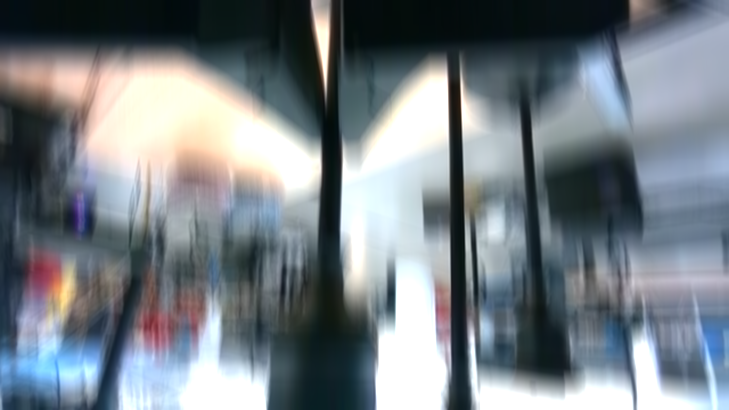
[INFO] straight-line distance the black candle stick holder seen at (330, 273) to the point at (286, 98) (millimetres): 45
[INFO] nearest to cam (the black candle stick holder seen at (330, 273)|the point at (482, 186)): black candle stick holder seen at (330, 273)
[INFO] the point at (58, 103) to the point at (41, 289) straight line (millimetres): 873
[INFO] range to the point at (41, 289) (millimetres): 1100
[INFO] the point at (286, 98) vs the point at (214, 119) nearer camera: point at (286, 98)
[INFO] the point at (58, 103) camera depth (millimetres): 532
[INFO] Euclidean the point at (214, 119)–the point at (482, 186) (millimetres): 3359
